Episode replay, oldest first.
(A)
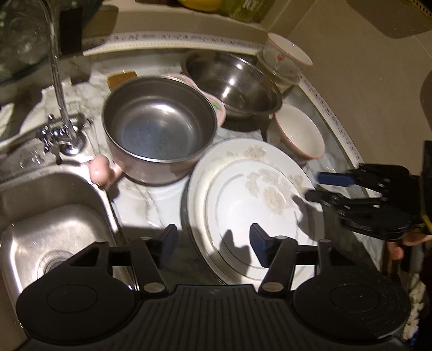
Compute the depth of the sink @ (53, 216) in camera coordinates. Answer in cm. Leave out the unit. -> 28.5
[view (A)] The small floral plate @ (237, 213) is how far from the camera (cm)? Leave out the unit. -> 25.3
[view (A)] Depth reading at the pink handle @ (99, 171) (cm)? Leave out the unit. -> 14.6
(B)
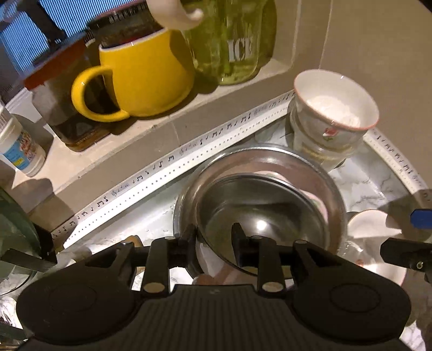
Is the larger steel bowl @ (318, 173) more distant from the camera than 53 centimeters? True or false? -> false
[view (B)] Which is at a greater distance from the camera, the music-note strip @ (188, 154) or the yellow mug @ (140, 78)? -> music-note strip
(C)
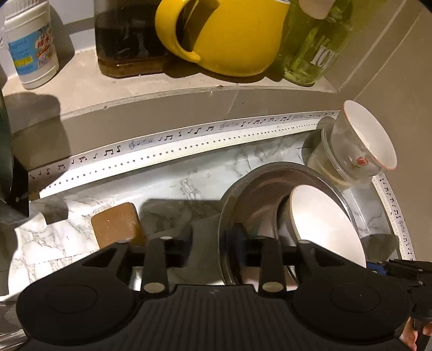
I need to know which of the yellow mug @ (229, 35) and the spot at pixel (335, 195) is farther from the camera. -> spot at pixel (335, 195)
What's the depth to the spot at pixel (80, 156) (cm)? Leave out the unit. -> 15.4
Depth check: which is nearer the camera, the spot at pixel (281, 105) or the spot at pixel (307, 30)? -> spot at pixel (307, 30)
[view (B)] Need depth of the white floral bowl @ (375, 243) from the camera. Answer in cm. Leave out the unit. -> 20.3
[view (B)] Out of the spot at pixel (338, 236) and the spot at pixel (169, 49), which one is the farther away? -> spot at pixel (338, 236)
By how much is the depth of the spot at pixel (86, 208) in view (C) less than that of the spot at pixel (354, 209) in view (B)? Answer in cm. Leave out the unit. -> 5.3
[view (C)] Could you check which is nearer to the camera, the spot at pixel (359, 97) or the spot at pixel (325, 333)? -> spot at pixel (325, 333)
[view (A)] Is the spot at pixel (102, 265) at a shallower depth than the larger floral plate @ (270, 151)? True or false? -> true
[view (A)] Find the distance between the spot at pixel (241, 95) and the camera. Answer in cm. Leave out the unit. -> 39.1
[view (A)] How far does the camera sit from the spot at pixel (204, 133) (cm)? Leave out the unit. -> 23.4
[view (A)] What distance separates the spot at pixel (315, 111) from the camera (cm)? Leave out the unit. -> 41.6
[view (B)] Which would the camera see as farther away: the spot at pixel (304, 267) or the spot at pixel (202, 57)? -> spot at pixel (202, 57)
